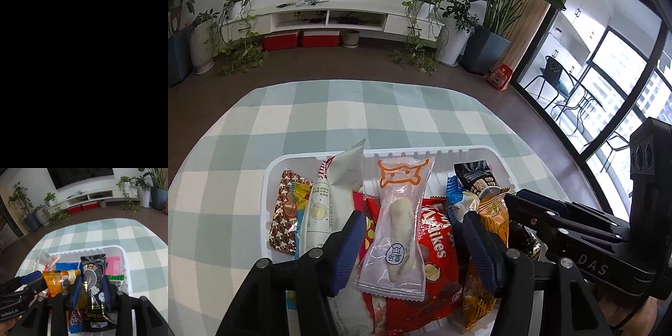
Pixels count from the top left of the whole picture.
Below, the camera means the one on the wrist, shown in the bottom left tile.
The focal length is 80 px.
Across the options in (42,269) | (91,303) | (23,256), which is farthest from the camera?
(23,256)

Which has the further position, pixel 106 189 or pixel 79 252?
pixel 106 189

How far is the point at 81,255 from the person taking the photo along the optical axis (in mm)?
217

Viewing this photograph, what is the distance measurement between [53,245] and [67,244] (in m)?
0.075

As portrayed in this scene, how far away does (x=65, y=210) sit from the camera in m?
1.741

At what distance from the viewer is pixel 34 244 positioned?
1.569 m

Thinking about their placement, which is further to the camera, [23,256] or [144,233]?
[23,256]

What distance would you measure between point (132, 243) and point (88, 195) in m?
1.639

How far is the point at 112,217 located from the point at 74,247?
1224 millimetres

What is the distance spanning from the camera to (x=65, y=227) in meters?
0.360

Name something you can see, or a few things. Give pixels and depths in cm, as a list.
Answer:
- black cereal packet (95, 282): 11.9 cm
- orange packet (55, 283): 10.1 cm
- tray (127, 266): 14.3 cm

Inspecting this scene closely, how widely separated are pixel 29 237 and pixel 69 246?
2420mm

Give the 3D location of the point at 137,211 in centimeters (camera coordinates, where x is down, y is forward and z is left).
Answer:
(-79.2, 116.1, -99.3)

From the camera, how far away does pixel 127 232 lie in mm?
237

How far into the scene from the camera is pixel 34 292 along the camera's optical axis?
0.313 feet

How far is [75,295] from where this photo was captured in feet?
0.240

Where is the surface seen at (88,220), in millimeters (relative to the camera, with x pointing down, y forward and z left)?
(-565, 1369, -65)

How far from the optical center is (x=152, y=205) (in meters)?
1.146
